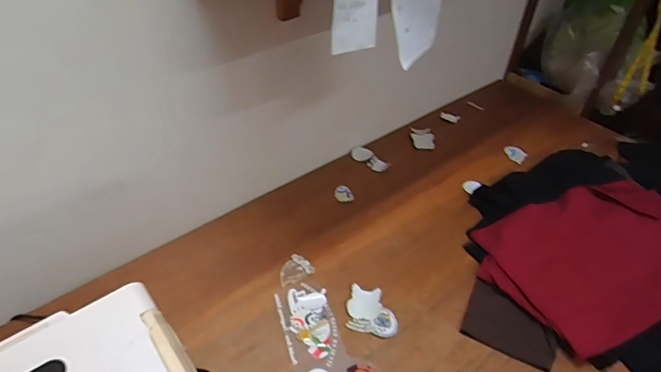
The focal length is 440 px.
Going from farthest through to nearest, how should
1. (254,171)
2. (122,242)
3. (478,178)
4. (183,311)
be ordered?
(478,178)
(254,171)
(122,242)
(183,311)

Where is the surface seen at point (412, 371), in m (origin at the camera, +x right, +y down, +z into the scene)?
(0.151, 0.344, 0.844)

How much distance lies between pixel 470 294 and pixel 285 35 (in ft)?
2.294

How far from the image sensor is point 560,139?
4.571 ft

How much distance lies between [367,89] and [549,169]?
0.567 m

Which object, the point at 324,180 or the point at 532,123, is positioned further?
the point at 532,123

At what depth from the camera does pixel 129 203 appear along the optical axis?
100.0 cm

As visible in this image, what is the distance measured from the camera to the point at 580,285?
3.209 feet

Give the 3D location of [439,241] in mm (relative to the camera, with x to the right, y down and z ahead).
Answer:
(267, 134, 1096)

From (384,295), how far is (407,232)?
206 mm

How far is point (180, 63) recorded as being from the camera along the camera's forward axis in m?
0.932

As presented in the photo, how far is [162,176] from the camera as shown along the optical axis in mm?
1016

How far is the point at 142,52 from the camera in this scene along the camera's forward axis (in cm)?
88.2

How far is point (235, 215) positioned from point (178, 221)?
0.141 meters

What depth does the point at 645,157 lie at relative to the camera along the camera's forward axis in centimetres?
134.2

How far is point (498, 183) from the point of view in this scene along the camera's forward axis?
119.3 cm

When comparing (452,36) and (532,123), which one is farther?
(452,36)

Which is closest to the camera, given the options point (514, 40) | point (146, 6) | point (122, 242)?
point (146, 6)

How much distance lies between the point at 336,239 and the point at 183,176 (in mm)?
400

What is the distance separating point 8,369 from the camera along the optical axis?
2.065ft

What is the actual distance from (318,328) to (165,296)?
1.120 feet

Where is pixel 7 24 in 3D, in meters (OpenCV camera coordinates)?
(-0.573, -0.285, 0.732)

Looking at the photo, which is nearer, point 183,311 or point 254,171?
point 183,311
